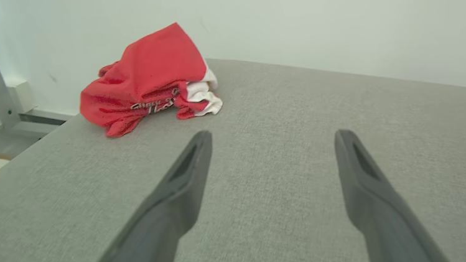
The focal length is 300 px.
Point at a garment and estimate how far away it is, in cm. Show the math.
Position in the image: (160, 76)
Opposite edges: (86, 118), (205, 63)
Apparent size = √((205 − 86)² + (118 − 63)²) = 131 px
Actual size ≈ 14.8 cm
Depth = focal length × actual size / apparent size = 300 × 14.8 / 131 = 33.9 cm
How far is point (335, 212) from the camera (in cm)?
24.2
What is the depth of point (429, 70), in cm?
63.8
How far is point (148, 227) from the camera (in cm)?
7.0
